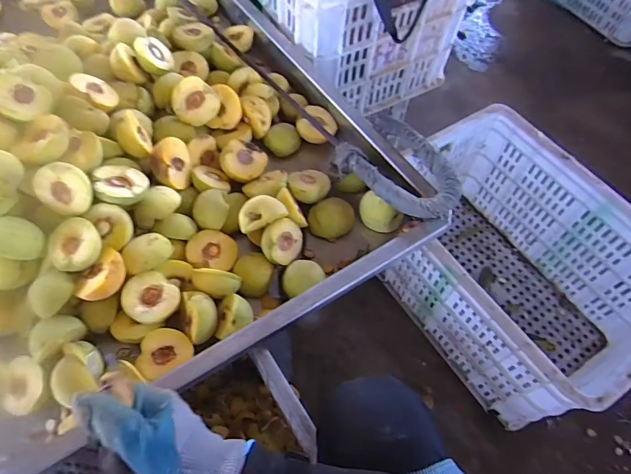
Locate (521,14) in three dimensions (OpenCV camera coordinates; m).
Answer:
(0.757, -0.812, 1.646)

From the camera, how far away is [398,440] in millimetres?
387

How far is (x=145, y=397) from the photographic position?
0.347m

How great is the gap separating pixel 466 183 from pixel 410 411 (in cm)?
84.0

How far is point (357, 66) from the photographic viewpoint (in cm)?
78.3

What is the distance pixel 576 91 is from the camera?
49.64 inches

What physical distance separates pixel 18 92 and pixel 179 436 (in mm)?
436

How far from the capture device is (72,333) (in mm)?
451

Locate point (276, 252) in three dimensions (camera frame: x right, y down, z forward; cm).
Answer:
(-4.8, 2.0, 51.9)

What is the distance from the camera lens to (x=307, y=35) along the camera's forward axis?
69.5 cm

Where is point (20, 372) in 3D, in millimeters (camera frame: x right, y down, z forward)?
(-314, 144, 432)

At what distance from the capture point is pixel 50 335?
438 mm

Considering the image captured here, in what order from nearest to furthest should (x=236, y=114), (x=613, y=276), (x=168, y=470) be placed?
(x=168, y=470) → (x=236, y=114) → (x=613, y=276)

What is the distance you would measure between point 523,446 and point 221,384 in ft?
1.993

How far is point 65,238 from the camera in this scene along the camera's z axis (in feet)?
1.507

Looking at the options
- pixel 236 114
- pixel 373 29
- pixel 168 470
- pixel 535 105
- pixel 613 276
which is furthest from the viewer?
pixel 535 105

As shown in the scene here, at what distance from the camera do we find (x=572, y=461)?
31.77 inches

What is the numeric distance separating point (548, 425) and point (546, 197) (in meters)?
0.483

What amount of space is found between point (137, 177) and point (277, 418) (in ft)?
1.595

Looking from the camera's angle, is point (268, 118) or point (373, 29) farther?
point (373, 29)

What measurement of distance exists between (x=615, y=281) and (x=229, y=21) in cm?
95.4

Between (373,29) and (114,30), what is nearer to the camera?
(114,30)

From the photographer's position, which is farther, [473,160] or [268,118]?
[473,160]
